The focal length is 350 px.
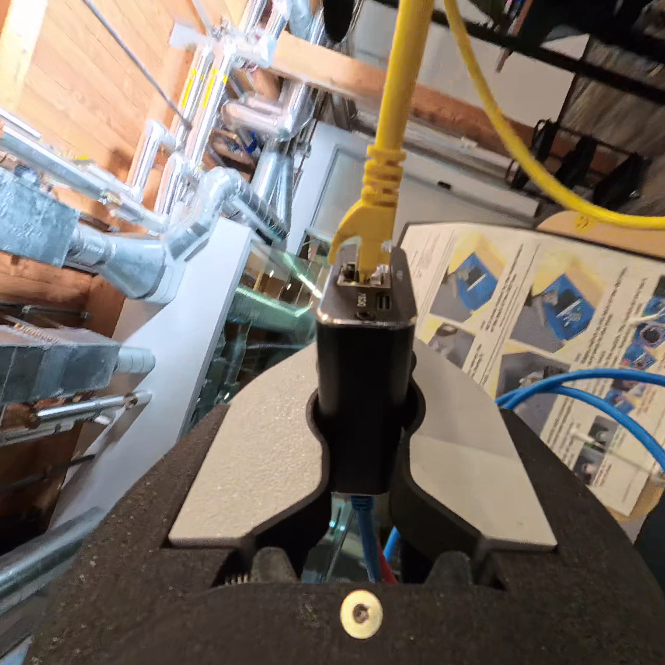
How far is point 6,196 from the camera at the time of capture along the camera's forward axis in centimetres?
166.0

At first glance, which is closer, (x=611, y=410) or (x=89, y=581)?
(x=89, y=581)

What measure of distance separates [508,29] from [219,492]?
3091 mm

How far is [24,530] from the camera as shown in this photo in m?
2.950

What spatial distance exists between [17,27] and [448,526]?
2613 millimetres

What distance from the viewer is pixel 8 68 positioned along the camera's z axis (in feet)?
6.055

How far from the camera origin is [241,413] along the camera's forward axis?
0.091 meters

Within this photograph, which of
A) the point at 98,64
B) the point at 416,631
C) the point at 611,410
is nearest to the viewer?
the point at 416,631

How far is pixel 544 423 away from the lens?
400 millimetres

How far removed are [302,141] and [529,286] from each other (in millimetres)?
4155

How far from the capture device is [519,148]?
0.240m

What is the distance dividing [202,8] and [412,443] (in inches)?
137.68

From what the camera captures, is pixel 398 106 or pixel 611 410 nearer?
pixel 398 106

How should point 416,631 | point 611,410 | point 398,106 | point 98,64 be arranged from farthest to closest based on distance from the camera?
point 98,64 > point 611,410 > point 398,106 > point 416,631

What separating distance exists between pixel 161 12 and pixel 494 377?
3.641m

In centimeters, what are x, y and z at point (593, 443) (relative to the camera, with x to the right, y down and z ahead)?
(30.8, 13.2, 37.1)

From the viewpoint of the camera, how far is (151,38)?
2.877m

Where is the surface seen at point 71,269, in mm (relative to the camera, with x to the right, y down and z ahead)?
(-1865, -420, 2836)

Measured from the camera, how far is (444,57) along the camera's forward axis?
4707mm

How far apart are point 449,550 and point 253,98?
3880 millimetres

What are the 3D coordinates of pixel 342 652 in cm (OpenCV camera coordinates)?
(0.2, 4.2, 4.1)

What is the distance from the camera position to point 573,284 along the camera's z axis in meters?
0.414

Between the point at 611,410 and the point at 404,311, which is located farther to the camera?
the point at 611,410
